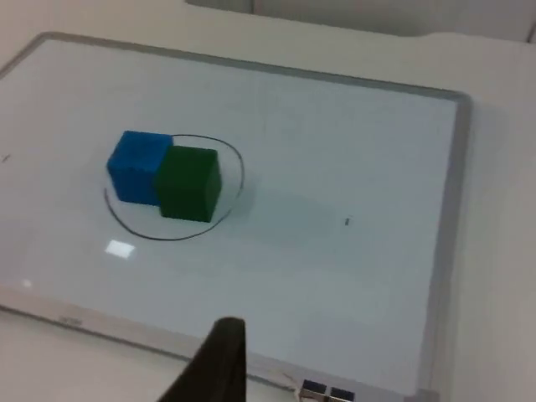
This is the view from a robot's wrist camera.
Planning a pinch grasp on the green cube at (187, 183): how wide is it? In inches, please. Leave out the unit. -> 2.6
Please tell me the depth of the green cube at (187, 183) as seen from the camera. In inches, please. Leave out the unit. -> 18.0
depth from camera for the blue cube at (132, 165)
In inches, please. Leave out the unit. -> 18.5
